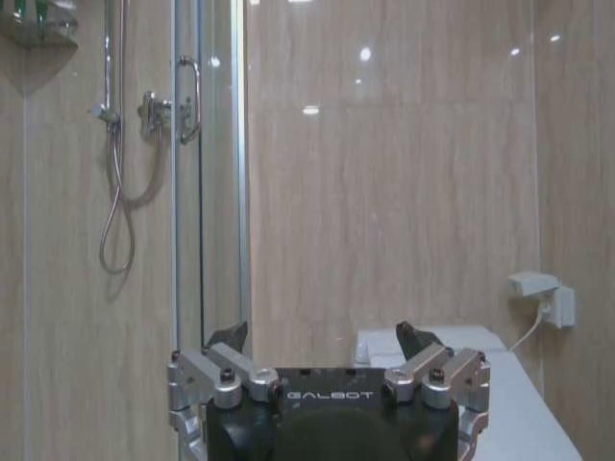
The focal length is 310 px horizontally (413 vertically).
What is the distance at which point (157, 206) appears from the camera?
43.84 inches

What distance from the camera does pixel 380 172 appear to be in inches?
43.16

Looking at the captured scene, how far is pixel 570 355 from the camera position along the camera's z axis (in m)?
0.942

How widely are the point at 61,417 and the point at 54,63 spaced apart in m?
0.965

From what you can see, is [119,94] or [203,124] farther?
[119,94]

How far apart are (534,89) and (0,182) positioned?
6.159 ft

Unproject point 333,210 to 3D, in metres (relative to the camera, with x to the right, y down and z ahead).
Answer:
(0.087, -0.065, 1.106)

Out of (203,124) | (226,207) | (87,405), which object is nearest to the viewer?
(203,124)

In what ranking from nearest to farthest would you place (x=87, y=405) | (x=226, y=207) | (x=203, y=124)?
(x=203, y=124)
(x=226, y=207)
(x=87, y=405)

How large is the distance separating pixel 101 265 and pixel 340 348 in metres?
0.890

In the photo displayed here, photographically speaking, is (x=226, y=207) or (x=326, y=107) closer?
(x=226, y=207)

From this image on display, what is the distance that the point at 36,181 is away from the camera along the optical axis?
1.129m

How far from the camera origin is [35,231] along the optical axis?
1128 mm

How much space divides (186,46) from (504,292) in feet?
3.712

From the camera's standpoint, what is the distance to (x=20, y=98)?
1.115 metres

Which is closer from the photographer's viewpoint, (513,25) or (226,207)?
(226,207)

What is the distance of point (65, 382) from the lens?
111.6 cm

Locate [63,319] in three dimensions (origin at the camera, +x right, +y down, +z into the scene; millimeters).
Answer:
(-891, 230, 1122)

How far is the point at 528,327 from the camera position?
3.466 ft

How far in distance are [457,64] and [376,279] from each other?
2.145 ft

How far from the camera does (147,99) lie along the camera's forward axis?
0.989m

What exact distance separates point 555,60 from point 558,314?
0.607m

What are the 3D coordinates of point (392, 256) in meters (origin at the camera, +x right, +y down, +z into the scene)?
(0.292, 0.058, 1.087)
